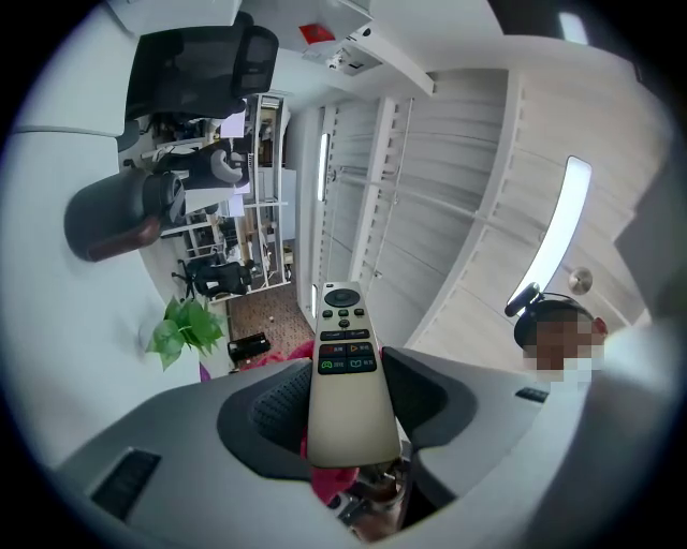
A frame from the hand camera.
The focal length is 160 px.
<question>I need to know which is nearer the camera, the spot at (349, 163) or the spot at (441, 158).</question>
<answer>spot at (441, 158)</answer>
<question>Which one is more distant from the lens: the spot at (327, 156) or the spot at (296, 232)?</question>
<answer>spot at (296, 232)</answer>
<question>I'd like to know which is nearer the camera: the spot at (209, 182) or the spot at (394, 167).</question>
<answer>spot at (209, 182)</answer>
